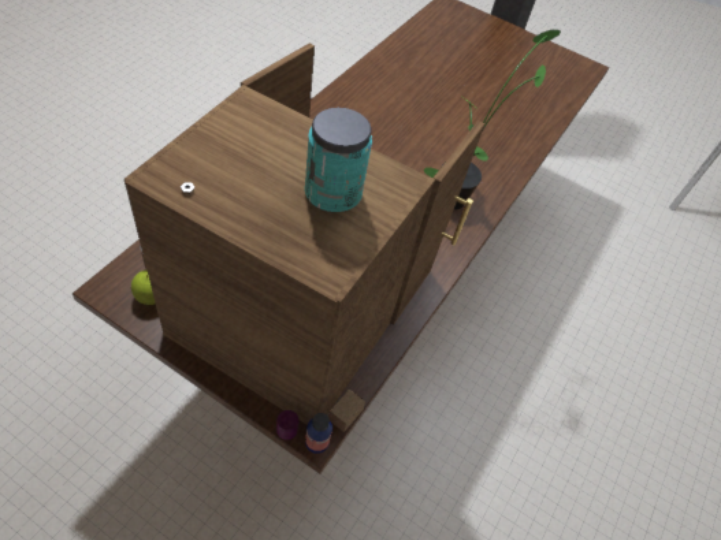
Need depth of the box near (346, 410) from the camera. A rough figure will do. Maybe 1.2 m.
Estimate the real-world distance between the cylinder near (287, 424) and the box near (346, 410). A rough figure will do. Straight line: 0.1 m.
What is the direct line distance between the jar near (337, 159) and the bottle near (318, 434)? A rough figure will do. ~0.5 m
The cylinder near (287, 424) vs the jar near (337, 159): is the first one nearer the camera? No.
If you measured from the camera, would the bottle near (318, 434) or the surface at (400, 352) be closer? The bottle near (318, 434), I think.
What's the 3D distance the surface at (402, 297) to the surface at (225, 73)? A rough figure will do. Looks like 1.9 m.
I want to know how far the surface at (225, 73) is from the camera. A rough figure will do. The depth is 2.8 m.
how far the surface at (184, 492) from the surface at (423, 298)
A rough figure will do. I get 0.9 m.
